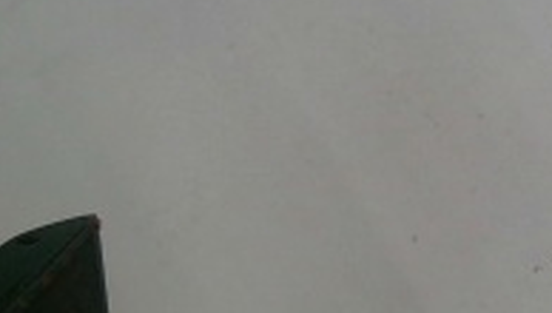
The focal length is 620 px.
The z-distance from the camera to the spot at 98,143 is 29.2 centimetres.
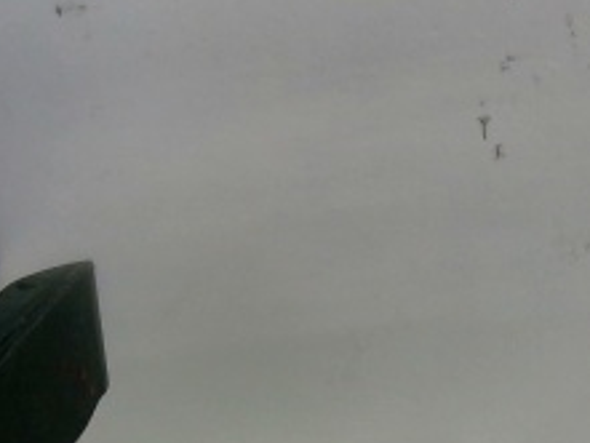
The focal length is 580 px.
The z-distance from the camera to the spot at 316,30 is 19.0 centimetres.
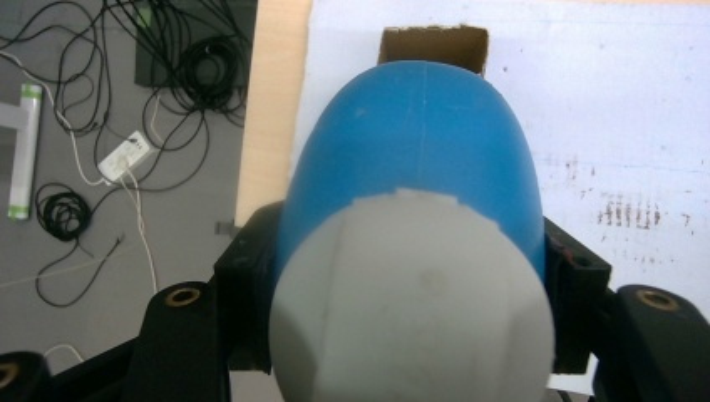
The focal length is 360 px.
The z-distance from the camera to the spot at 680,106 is 45.1 centimetres.
